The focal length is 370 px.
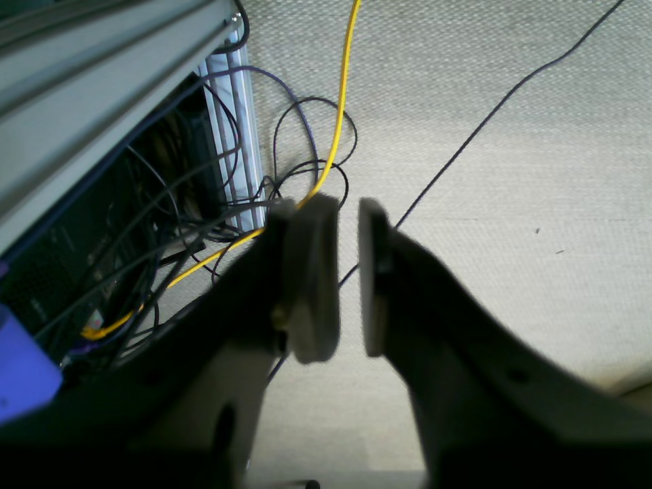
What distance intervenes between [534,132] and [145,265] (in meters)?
0.672

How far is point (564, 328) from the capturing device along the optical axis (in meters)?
0.902

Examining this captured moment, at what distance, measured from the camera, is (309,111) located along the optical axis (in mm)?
578

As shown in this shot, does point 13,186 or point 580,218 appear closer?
point 13,186

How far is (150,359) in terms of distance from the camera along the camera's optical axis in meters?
0.064

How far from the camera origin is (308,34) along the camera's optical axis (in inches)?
20.29

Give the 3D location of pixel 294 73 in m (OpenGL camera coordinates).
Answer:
(-0.045, 0.249, -0.545)

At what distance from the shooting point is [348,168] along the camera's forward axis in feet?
2.090

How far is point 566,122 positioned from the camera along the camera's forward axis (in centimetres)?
59.3

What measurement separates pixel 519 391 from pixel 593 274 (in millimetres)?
931

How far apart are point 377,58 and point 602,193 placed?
1.619 feet

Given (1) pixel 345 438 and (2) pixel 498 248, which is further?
(1) pixel 345 438

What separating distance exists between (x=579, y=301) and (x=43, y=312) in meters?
1.003

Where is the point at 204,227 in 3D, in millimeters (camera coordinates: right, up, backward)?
(-213, 30, -663)

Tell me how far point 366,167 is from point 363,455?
113.7 cm

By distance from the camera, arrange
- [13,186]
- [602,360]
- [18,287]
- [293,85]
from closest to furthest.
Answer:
[13,186], [18,287], [293,85], [602,360]

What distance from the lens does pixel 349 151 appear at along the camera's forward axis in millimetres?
623

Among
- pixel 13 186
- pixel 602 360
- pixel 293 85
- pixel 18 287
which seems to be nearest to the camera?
pixel 13 186

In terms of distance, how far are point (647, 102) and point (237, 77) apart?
2.106 feet

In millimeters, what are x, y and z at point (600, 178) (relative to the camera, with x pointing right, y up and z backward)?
(498, 120, -654)

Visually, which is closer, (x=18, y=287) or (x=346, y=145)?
(x=18, y=287)

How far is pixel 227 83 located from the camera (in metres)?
0.526

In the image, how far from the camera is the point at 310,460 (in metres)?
1.358
